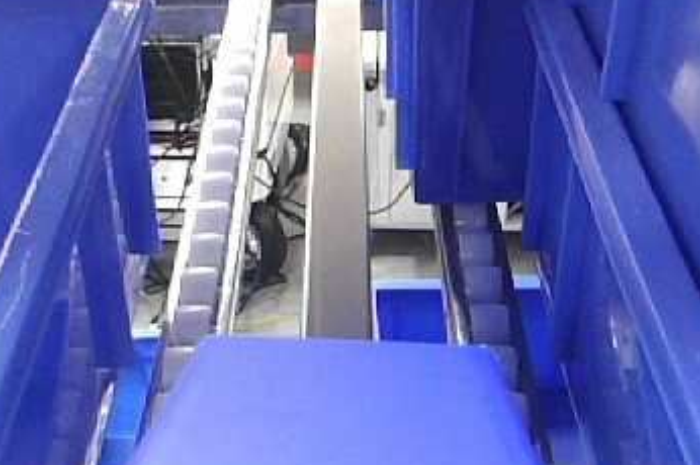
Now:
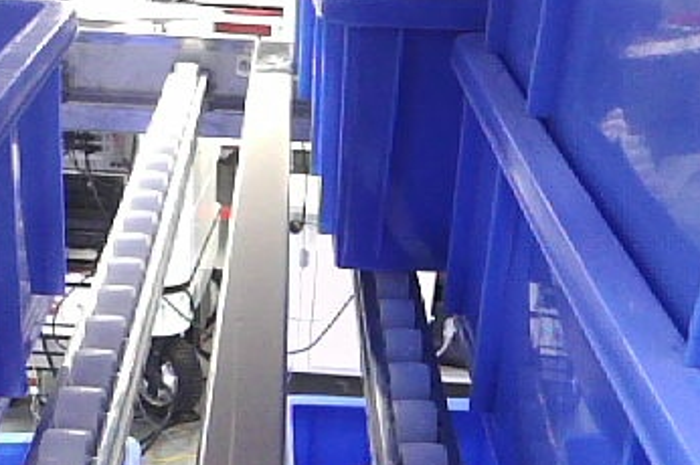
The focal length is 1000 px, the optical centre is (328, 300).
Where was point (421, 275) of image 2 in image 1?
[498, 201]
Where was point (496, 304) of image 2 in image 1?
[572, 277]
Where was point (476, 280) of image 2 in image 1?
[553, 231]
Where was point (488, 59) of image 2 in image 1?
[563, 16]
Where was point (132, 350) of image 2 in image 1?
[226, 301]
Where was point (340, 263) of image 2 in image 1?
[419, 199]
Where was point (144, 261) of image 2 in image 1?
[230, 200]
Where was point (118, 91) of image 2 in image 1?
out of view
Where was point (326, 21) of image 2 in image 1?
out of view
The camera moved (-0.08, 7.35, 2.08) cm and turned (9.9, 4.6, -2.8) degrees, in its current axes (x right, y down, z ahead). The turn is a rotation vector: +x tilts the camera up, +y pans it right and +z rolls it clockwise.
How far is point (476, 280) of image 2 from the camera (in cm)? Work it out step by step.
In image 1: (553, 231)
Lens distortion: small
Without the rotation = (553, 231) rotated by (-9.9, -4.6, 2.8) degrees = (469, 413)
Disparity in y = 413 − 280 = 133 px
Pixels from centre = 413 − 300 = 113 px
Depth = (focal length × move down − pixels from centre × move ahead) ÷ disparity = (1000 × 7.35 − 113 × 2.08) ÷ 133 = (7350 − 235.04) ÷ 133 = 7114.96 ÷ 133 = 53.5 cm
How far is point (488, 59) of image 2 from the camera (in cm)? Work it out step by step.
In image 1: (563, 16)
Lens distortion: small
Without the rotation = (563, 16) rotated by (-9.9, -4.6, 2.8) degrees = (482, 208)
Disparity in y = 208 − 59 = 149 px
Pixels from centre = 208 − 300 = -92 px
Depth = (focal length × move down − pixels from centre × move ahead) ÷ disparity = (1000 × 7.35 − (-92) × 2.08) ÷ 149 = (7350 − (-191.36)) ÷ 149 = 7541.36 ÷ 149 = 50.6 cm
